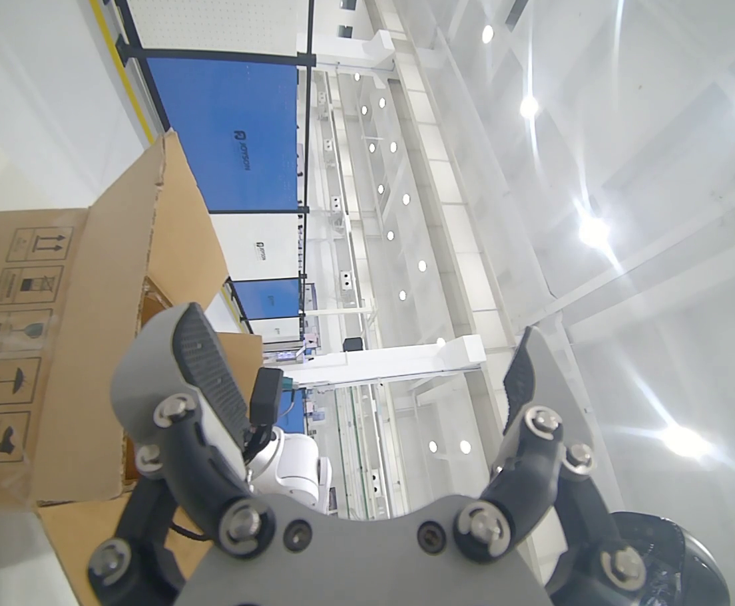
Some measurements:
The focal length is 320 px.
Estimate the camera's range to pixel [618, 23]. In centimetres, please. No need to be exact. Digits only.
350
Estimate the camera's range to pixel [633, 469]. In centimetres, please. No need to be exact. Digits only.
367
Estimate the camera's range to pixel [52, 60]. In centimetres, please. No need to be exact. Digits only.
120
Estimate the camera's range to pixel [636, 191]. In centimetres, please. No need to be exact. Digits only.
362
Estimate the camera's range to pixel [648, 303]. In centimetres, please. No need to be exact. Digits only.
357
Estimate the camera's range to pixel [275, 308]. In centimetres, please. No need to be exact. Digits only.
478
